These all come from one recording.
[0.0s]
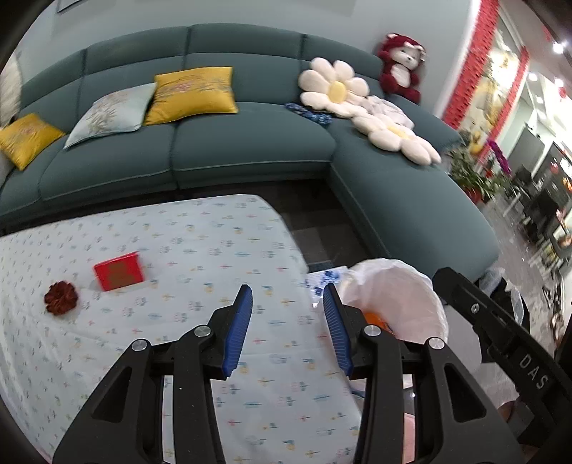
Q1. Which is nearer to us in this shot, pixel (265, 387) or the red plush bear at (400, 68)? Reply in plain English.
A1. Closer: pixel (265, 387)

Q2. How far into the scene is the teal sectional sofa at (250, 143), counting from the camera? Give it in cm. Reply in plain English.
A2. Roughly 79.4 centimetres from the viewpoint.

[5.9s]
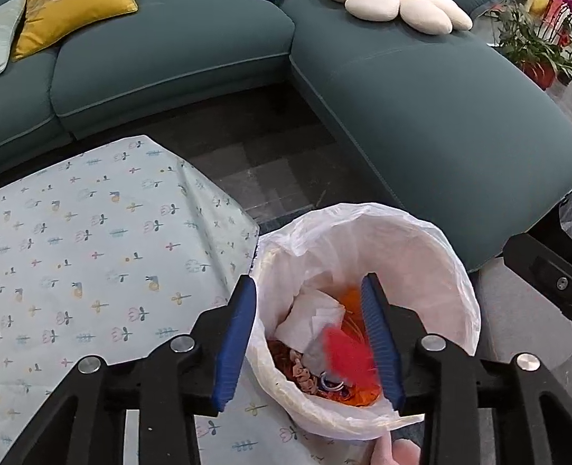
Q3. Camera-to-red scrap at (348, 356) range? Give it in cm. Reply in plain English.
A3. Close to 41.4 centimetres.

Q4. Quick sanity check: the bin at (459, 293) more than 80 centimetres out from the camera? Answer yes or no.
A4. No.

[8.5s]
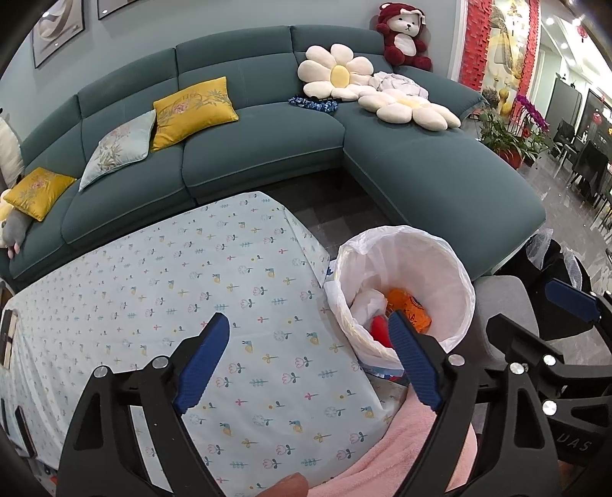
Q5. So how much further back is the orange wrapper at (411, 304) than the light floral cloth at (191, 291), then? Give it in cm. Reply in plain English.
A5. Close to 9.8 centimetres.

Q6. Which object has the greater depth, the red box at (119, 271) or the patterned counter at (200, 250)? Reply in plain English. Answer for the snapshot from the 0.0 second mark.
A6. It would be the patterned counter.

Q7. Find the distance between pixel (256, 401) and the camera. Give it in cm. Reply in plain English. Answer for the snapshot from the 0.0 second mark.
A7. 23.2 centimetres or so.

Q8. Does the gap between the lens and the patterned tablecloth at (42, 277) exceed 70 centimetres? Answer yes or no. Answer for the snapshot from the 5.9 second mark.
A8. No.

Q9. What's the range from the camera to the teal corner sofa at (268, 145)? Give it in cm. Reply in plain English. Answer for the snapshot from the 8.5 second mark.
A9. About 84.9 centimetres from the camera.

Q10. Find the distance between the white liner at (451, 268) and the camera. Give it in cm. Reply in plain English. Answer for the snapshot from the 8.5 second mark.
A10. About 38.1 centimetres.

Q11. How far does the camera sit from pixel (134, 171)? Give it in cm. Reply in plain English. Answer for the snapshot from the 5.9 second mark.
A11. It's about 40.7 centimetres away.

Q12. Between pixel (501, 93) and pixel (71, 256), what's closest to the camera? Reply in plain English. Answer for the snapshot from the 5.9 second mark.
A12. Pixel (71, 256) is nearer.

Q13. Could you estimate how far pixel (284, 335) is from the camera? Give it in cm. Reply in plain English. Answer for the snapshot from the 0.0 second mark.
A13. About 30.6 centimetres.

